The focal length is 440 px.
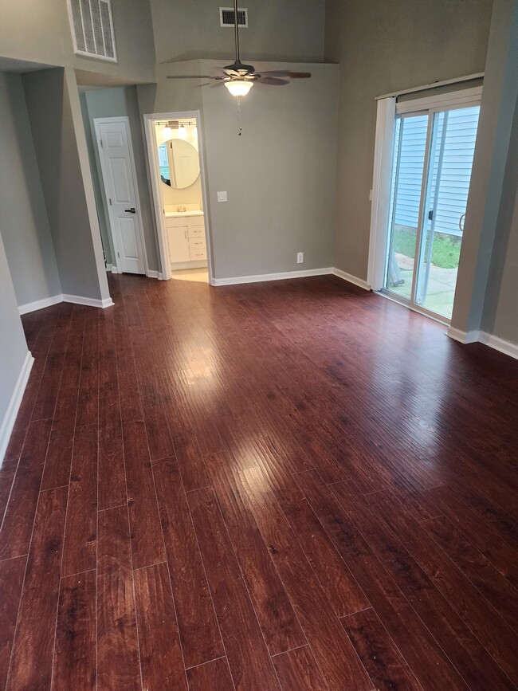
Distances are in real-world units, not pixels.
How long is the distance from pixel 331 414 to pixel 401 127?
11.7ft

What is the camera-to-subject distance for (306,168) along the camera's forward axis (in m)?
6.04

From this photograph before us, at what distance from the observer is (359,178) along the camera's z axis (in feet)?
18.5

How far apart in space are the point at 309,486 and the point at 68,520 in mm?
1234

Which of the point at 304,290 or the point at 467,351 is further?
the point at 304,290

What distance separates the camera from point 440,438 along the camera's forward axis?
273 cm

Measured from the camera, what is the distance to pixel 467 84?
375 centimetres

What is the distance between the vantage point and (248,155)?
5777 millimetres

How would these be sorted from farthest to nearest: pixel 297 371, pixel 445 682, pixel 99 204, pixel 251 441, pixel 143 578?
pixel 99 204 > pixel 297 371 > pixel 251 441 > pixel 143 578 > pixel 445 682

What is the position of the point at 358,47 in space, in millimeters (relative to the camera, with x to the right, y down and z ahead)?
(1179, -3541, 5195)

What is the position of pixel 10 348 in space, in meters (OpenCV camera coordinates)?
(-1.88, 0.02, 3.31)

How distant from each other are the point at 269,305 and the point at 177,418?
8.53ft

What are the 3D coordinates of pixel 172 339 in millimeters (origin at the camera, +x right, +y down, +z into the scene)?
(-868, -56, 4391)

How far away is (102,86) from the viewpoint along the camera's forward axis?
574 centimetres

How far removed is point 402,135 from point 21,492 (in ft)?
16.2

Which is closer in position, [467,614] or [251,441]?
[467,614]

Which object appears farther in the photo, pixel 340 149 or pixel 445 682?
pixel 340 149

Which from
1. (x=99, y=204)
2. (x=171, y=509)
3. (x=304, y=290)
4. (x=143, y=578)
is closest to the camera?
(x=143, y=578)

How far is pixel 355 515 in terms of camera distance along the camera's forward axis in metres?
2.16

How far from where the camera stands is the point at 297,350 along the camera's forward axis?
13.4ft

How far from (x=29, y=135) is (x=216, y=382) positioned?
3.84 metres

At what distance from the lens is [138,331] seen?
463 centimetres

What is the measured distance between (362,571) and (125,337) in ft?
10.9
